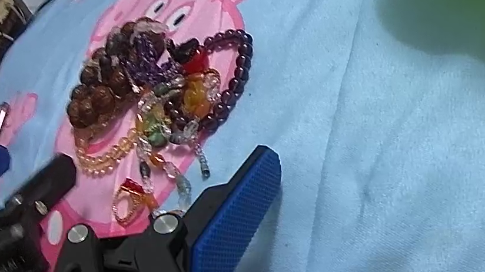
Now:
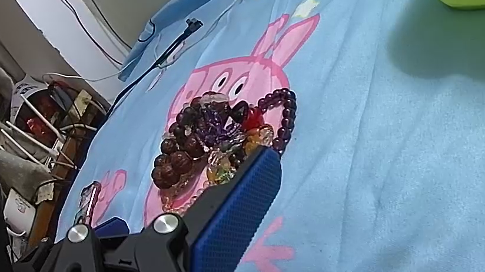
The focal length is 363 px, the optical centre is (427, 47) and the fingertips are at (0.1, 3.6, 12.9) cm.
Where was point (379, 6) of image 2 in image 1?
out of view
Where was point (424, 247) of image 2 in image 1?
[425, 254]
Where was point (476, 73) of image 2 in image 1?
out of view
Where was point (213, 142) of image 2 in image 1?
[145, 82]
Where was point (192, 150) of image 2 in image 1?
[118, 86]
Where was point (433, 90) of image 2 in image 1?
[436, 67]
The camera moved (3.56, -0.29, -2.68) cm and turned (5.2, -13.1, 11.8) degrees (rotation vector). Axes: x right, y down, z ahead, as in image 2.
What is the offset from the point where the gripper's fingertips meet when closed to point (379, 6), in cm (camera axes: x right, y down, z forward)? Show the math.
Same point in image 1: out of view, so can't triangulate
Estimated depth ~ 24.3 cm
Right of the camera = (x - centre x) * depth / focal length = (379 - 427) * 24.3 / 363 = -3.2 cm
Down from the camera = (y - centre y) * depth / focal length = (6 - 47) * 24.3 / 363 = -2.7 cm
From the fingertips = (right, down, depth) - fingertips = (-3.2, -2.7, 24.3) - (0.1, 3.6, 12.9) = (-3.3, -6.3, 11.4) cm
Would the fingertips close on that exact spot? no
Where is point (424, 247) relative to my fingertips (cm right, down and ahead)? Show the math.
Same point in image 1: (425, 254)
Lens distortion: large, but it has little effect on this depth
Corrected for the turn = (425, 254) rotated by (-5.2, 13.1, -11.8) degrees = (562, 296)
Disparity in x = 562 - 424 = 138 px
Pixels from centre = 562 - 427 = 135 px
Depth = (focal length * move right - pixels from centre * move ahead) / disparity = (363 * 3.56 - 135 * (-2.68)) / 138 = (1292.28 - (-361.8)) / 138 = 1654.08 / 138 = 12.0 cm
Right of the camera ~ -0.1 cm
Down from the camera ~ 7.4 cm
From the fingertips = (right, down, depth) - fingertips = (-0.1, 7.4, 12.0) - (0.1, 3.6, 12.9) = (-0.2, 3.8, -0.9) cm
Would the fingertips close on that exact spot? no
